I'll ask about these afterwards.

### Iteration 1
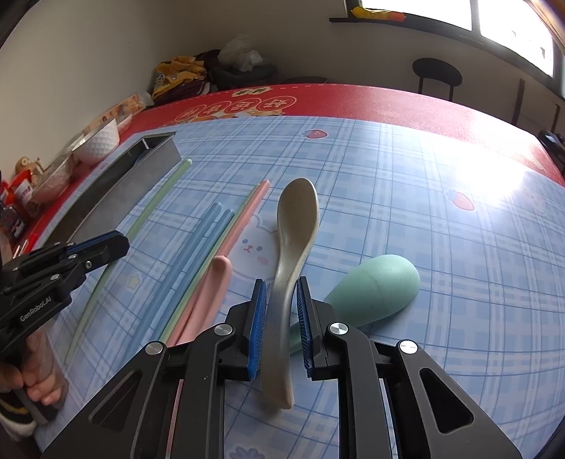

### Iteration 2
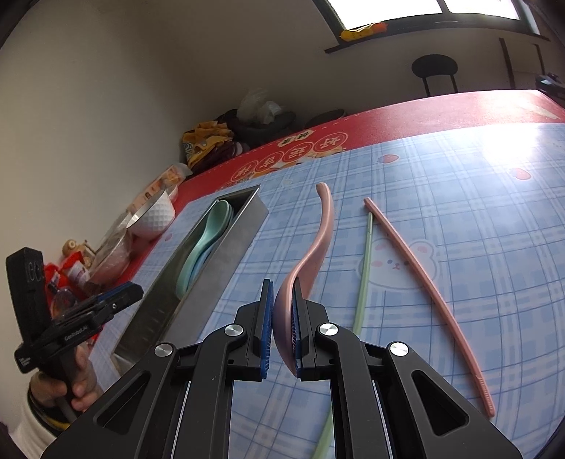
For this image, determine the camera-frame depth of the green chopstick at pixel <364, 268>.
0.170 m
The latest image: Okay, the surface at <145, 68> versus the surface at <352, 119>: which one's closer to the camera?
the surface at <352, 119>
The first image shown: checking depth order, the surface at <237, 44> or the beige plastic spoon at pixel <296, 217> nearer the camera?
the beige plastic spoon at pixel <296, 217>
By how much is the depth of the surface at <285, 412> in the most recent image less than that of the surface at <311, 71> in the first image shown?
0.837 m
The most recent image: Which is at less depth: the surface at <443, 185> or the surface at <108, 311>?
the surface at <108, 311>
